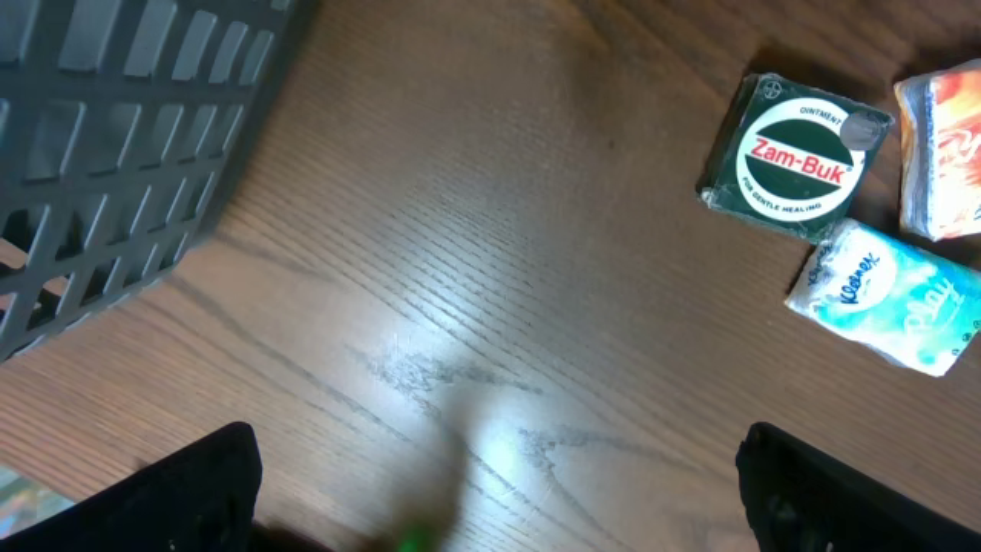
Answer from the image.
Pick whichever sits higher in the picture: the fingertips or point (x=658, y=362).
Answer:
point (x=658, y=362)
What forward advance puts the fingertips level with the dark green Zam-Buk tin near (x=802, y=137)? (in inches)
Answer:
6
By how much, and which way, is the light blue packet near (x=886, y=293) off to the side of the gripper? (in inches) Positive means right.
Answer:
+7
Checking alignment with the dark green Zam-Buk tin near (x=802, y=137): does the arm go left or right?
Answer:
right
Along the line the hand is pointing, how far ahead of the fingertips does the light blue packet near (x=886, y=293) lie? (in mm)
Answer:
135
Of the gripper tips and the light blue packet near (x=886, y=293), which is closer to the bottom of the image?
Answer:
the gripper tips
